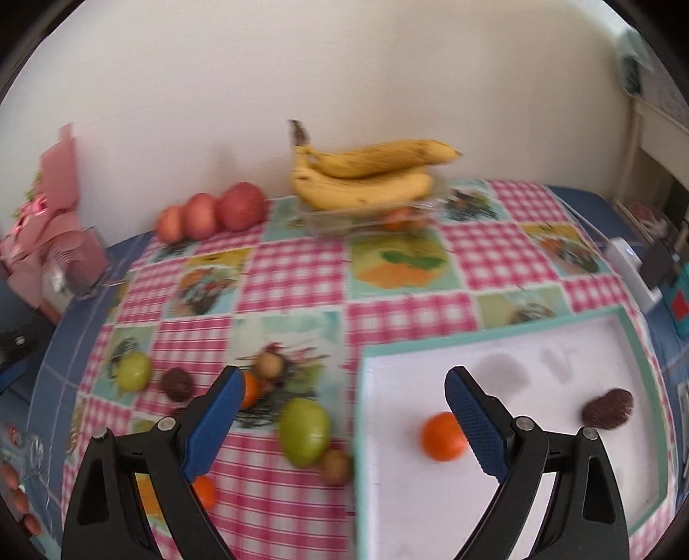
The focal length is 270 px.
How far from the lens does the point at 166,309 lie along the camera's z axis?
295 millimetres

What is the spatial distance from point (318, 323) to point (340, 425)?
0.319 feet

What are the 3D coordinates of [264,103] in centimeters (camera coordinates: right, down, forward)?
(-12.2, -29.5, 31.3)

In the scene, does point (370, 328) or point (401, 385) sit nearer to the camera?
point (401, 385)

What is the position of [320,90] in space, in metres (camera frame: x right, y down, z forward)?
(-0.034, -0.301, 0.301)

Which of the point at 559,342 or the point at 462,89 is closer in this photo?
the point at 559,342

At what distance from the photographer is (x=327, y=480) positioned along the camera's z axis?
0.15 meters

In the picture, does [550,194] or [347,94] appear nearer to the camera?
[347,94]

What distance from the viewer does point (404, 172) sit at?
0.29 meters

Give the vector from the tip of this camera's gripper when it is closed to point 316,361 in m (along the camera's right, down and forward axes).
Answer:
(-0.025, 0.021, 0.097)

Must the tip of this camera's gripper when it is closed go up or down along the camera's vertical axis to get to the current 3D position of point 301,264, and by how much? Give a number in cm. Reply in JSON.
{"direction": "up", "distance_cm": 7.3}

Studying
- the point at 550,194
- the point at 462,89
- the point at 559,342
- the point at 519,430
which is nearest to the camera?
the point at 519,430

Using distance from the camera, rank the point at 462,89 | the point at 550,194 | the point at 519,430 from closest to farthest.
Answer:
the point at 519,430, the point at 462,89, the point at 550,194

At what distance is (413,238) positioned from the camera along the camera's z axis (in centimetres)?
30.6

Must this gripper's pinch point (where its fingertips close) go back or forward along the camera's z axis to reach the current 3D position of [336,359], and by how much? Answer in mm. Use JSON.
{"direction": "forward", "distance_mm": 96}

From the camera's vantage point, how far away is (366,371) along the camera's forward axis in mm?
191

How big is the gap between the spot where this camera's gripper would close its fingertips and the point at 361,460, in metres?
0.07

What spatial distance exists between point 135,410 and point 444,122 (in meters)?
0.57

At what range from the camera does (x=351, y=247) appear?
0.31m

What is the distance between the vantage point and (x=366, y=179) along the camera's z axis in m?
0.30

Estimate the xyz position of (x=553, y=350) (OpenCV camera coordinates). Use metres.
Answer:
(0.195, 0.050, 0.184)

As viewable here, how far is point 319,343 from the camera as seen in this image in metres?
0.23

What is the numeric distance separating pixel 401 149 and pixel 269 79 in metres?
0.23

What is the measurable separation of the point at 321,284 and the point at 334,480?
0.19 meters

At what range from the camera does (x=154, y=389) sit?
0.737ft

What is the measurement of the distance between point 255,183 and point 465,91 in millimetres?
383

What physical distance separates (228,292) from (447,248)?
10.25 inches
